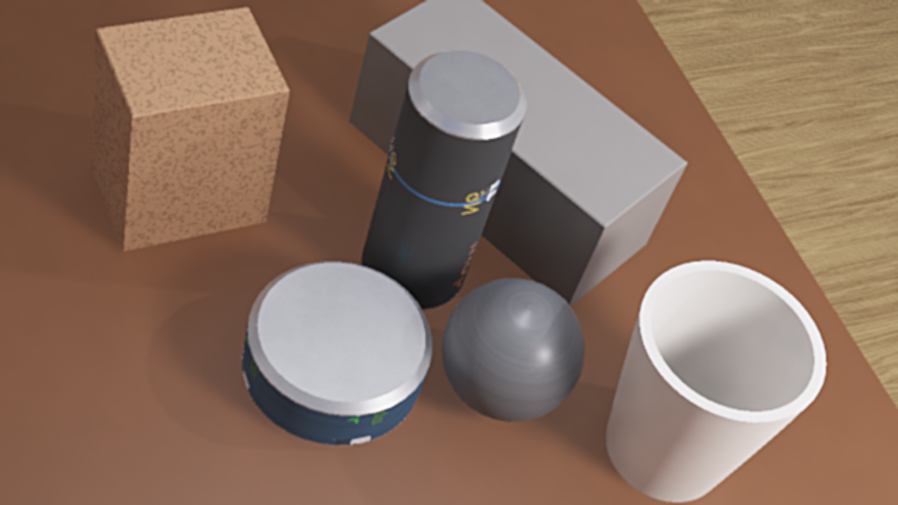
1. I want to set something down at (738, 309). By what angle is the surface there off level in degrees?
83
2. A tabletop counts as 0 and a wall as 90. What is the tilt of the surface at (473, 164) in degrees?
90
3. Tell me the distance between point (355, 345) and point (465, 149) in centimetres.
10.4
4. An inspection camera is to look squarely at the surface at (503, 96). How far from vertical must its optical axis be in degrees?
0
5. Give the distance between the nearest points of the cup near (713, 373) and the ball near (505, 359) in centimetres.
1.8
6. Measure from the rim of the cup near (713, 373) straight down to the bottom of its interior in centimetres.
8.8
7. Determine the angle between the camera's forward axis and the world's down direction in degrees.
40
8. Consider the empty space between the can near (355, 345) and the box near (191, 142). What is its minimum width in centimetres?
5.1
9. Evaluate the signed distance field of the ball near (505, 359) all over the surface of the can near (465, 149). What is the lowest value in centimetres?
1.8
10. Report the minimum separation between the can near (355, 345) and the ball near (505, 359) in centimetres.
0.5
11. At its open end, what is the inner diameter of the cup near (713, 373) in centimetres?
7.5
